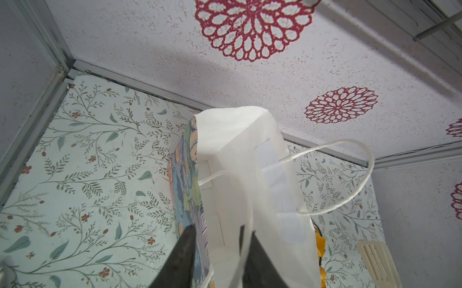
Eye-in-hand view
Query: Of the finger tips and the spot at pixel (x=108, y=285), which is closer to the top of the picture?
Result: The finger tips
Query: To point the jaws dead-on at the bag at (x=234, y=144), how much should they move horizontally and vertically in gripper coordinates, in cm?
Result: Right 2.7 centimetres and down 4.6 centimetres
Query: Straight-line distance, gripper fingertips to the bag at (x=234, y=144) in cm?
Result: Approx. 20.3 centimetres
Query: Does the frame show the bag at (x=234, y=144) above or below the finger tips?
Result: Above
